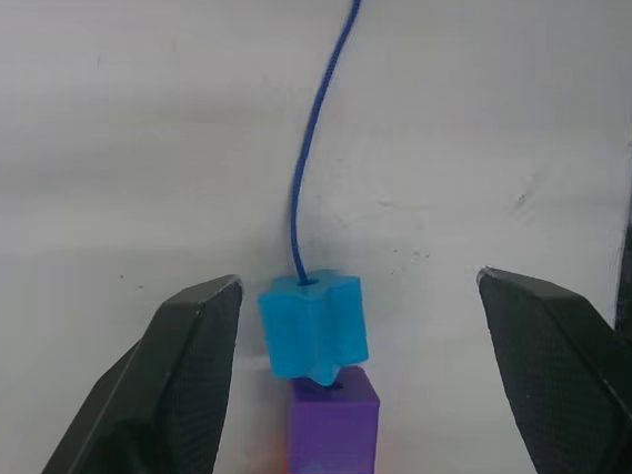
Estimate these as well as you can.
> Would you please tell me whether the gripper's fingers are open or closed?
They are open.
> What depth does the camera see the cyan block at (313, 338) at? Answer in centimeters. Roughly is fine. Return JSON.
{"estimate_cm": 13}
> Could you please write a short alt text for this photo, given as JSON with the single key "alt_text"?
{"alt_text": "A blue string leading to a light blue star-shaped bead beside a purple block on a pale surface, between two dark gripper fingers."}
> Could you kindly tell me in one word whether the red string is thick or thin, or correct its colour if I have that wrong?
Blue
